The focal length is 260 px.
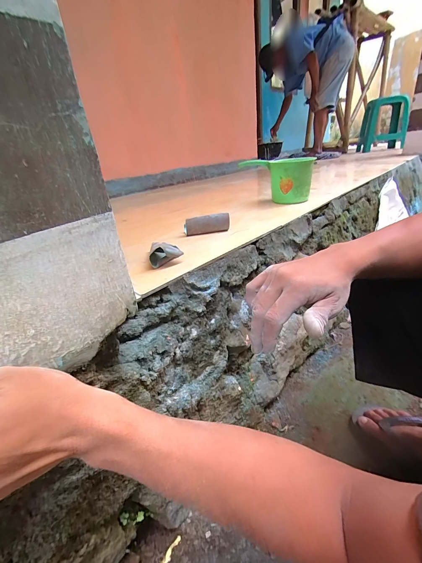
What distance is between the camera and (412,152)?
207.6 cm

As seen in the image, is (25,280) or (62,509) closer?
(25,280)

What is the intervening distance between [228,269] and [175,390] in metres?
0.238

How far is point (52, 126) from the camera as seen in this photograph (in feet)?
0.638

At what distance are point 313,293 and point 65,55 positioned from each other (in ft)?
0.942

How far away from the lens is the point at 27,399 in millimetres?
177

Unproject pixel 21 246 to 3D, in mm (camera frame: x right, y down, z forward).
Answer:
(-145, -27, 196)

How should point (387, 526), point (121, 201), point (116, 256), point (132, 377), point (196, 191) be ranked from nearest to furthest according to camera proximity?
1. point (387, 526)
2. point (116, 256)
3. point (132, 377)
4. point (121, 201)
5. point (196, 191)

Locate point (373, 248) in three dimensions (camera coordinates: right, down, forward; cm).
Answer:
(20.0, -4.0, 31.5)

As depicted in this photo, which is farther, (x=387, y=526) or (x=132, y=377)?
(x=132, y=377)

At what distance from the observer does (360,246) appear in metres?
0.321

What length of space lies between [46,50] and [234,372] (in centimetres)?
55.8

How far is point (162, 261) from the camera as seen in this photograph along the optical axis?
18.07 inches

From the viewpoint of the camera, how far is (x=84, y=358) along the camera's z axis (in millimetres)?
260

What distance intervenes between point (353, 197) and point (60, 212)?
1.061 metres

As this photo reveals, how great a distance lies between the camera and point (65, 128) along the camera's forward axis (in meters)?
0.202

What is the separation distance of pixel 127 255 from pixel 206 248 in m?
0.158

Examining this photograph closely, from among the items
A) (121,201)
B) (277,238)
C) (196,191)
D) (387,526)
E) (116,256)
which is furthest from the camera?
(196,191)

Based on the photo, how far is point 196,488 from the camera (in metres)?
0.198

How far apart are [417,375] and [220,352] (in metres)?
0.356

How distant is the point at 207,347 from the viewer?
472 mm

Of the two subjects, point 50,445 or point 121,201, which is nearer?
point 50,445

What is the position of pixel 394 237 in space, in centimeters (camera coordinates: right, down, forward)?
(23.9, -5.8, 33.4)
